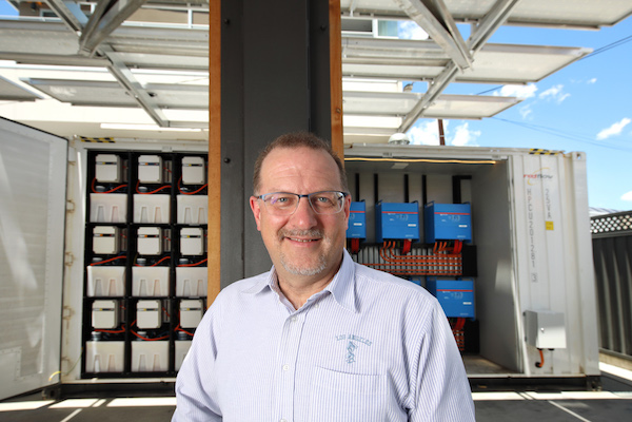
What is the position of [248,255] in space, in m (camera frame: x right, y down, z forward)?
(-0.28, 0.18, 1.56)

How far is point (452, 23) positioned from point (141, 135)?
274 inches

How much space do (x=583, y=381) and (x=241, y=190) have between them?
197 inches

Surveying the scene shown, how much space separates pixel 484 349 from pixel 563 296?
1.34 meters

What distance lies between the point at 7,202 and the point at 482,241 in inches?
223

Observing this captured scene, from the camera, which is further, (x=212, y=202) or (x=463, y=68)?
(x=463, y=68)

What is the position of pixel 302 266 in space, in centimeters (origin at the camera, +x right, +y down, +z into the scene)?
(-4, 16, 112)

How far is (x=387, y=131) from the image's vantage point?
5402 millimetres

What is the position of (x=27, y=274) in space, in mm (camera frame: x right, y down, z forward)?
(-2979, 659, 3975)

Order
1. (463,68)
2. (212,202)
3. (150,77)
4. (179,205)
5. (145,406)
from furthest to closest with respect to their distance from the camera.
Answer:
(150,77)
(179,205)
(145,406)
(463,68)
(212,202)

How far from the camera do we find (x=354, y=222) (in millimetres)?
5211

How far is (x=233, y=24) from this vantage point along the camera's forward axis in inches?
64.1

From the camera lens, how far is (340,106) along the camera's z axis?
164cm

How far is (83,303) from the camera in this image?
4582mm

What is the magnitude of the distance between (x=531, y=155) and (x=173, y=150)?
4.39 metres

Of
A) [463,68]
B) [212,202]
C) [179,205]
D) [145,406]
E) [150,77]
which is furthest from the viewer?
[150,77]

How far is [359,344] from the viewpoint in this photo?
1.00 m

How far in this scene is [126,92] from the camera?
12.5 ft

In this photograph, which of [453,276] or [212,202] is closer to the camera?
[212,202]

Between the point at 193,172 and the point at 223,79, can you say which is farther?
the point at 193,172

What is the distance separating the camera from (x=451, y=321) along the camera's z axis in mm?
5570

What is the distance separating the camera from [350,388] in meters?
0.97

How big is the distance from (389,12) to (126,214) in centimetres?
375
